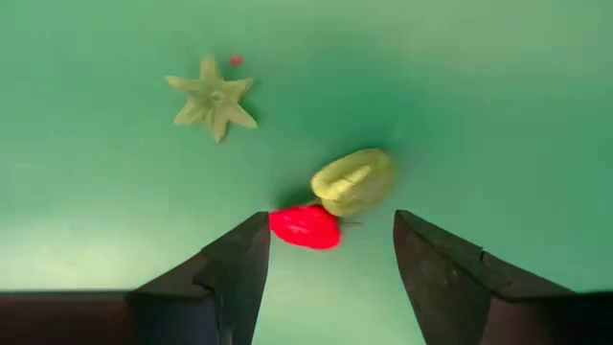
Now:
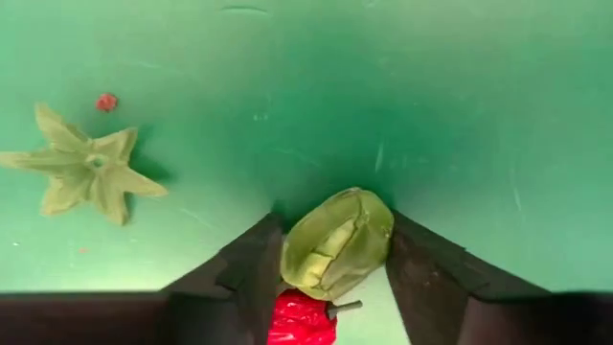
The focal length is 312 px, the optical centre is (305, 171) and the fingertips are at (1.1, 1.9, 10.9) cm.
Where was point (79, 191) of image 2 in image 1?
[201, 113]
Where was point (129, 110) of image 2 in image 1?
[249, 69]
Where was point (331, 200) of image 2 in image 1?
[358, 153]
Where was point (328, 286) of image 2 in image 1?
[345, 203]
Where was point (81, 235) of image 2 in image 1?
[189, 142]
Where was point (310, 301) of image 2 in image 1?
[327, 214]
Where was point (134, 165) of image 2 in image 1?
[241, 104]
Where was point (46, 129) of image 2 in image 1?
[202, 68]
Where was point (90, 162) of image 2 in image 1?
[212, 96]
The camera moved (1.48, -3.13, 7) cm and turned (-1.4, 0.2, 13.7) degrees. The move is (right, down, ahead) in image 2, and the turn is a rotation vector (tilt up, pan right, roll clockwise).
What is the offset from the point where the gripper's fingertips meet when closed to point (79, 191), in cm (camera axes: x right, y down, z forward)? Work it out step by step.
Same point in image 1: (201, 113)
Lens distortion: small
Without the rotation = (201, 113) rotated by (1.4, -0.2, -13.7) degrees = (188, 132)
Parallax in x = 188 - 79 = 109 px
Pixels from centre = 188 - 305 = -117 px
Depth = (focal length * move right - pixels from centre * move ahead) / parallax = (312 * 1.48 - (-117) * 7) / 109 = (461.76 - (-819)) / 109 = 1280.76 / 109 = 11.8 cm
Right of the camera = (x - centre x) * depth / focal length = (79 - 305) * 11.8 / 312 = -8.5 cm
Down from the camera = (y - centre y) * depth / focal length = (191 - 171) * 11.8 / 312 = 0.8 cm
Offset = (right, down, depth) - fingertips = (-8.5, 0.8, 11.8) - (1.1, 1.9, 10.9) = (-9.6, -1.1, 0.9) cm
Would closing now pinch that exact spot? no
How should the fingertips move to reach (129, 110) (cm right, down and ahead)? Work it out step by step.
Same point in image 1: (249, 69)
Lens distortion: small
Without the rotation = (249, 69) rotated by (1.4, -0.2, -13.7) degrees = (224, 77)
Parallax in x = 224 - 129 = 95 px
Pixels from centre = 224 - 305 = -81 px
Depth = (focal length * move right - pixels from centre * move ahead) / parallax = (312 * 1.48 - (-81) * 7) / 95 = (461.76 - (-567)) / 95 = 1028.76 / 95 = 10.8 cm
Right of the camera = (x - centre x) * depth / focal length = (129 - 305) * 10.8 / 312 = -6.1 cm
Down from the camera = (y - centre y) * depth / focal length = (110 - 171) * 10.8 / 312 = -2.1 cm
Offset = (right, down, depth) - fingertips = (-6.1, -2.1, 10.8) - (1.1, 1.9, 10.9) = (-7.2, -4.0, -0.1) cm
Would closing now pinch that exact spot? no
